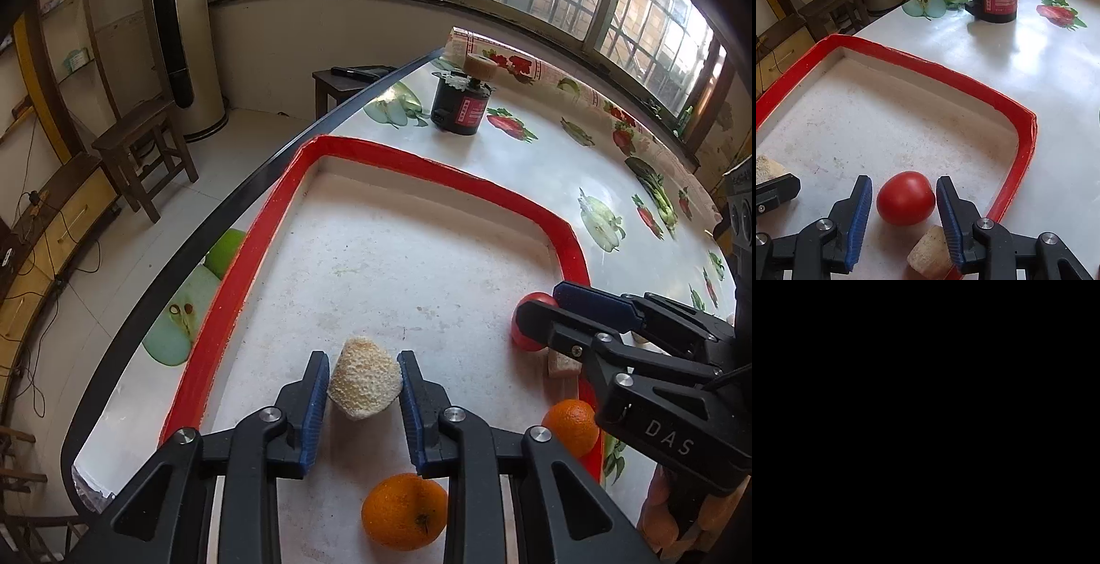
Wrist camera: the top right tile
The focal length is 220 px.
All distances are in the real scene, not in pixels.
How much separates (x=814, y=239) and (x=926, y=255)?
6.1 cm

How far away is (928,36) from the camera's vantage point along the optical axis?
0.231m

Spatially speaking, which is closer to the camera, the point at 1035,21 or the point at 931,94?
the point at 931,94

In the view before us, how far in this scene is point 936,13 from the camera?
24.8 cm

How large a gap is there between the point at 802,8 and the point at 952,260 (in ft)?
5.300

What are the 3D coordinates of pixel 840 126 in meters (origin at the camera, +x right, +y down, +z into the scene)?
(-0.071, -0.011, 0.174)

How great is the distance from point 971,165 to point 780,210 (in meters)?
0.149

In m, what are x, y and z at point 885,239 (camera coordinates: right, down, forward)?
(-0.026, 0.064, 0.131)

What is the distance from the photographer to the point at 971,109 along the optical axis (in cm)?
16.7

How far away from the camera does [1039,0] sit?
0.836 ft

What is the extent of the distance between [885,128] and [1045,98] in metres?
0.138

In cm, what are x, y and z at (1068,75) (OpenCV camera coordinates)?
(14.0, -5.9, 18.2)

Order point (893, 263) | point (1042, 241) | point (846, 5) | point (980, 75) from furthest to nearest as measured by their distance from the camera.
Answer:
point (846, 5), point (980, 75), point (893, 263), point (1042, 241)

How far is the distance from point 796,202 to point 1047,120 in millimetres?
207

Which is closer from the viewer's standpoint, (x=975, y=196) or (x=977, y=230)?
(x=977, y=230)

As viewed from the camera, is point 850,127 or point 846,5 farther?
point 846,5

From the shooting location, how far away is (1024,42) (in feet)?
0.696

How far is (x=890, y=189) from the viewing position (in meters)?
0.122

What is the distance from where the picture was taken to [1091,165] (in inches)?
5.46

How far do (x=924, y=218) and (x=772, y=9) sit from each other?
6.749 ft

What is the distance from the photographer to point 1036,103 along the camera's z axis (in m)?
0.173

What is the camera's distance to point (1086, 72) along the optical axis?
181 mm

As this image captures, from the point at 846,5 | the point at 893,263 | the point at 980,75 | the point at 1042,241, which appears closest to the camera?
the point at 1042,241
